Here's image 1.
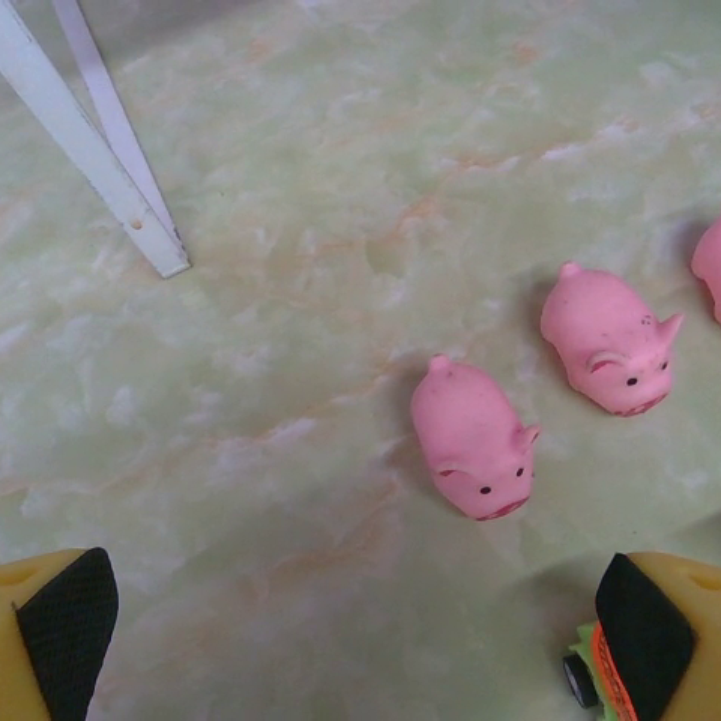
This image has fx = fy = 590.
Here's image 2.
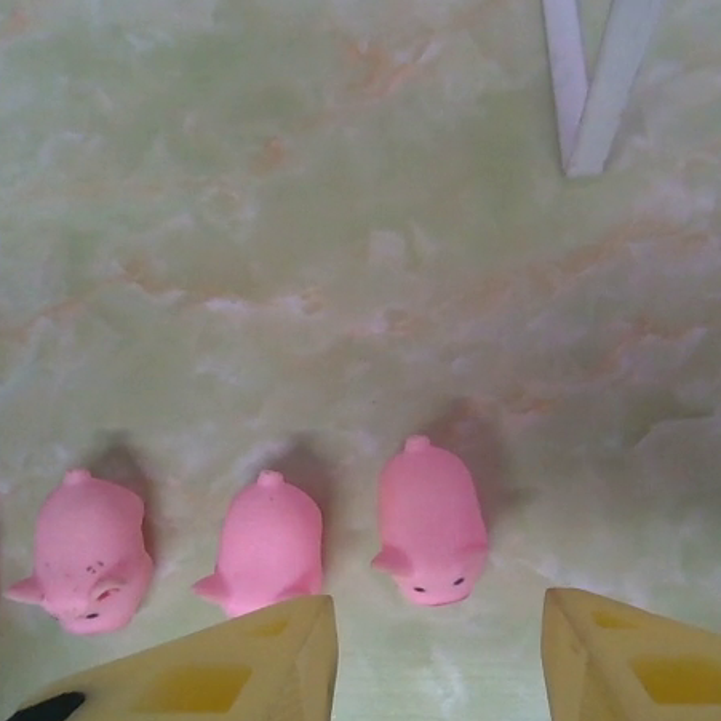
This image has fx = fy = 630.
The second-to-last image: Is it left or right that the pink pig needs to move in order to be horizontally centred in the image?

left

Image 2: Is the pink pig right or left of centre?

left

